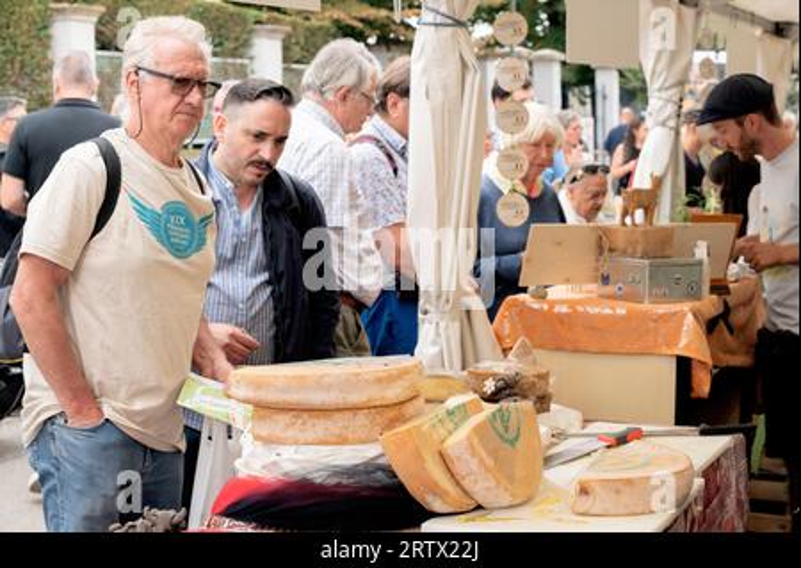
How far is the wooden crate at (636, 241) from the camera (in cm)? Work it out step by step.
Edges: (598, 241), (674, 242)
Actual size ≈ 22.9 cm
Apparent size = √((674 - 598)² + (242 - 241)²) = 76 px
Focal length ≈ 1220 px
Depth = focal length × actual size / apparent size = 1220 × 22.9 / 76 = 367.6 cm
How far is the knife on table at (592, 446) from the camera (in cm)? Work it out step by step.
Edges: (543, 462), (644, 430)
Actual size ≈ 19.5 cm
Apparent size = √((644 - 543)² + (462 - 430)²) = 106 px
Depth = focal length × actual size / apparent size = 1220 × 19.5 / 106 = 224.4 cm
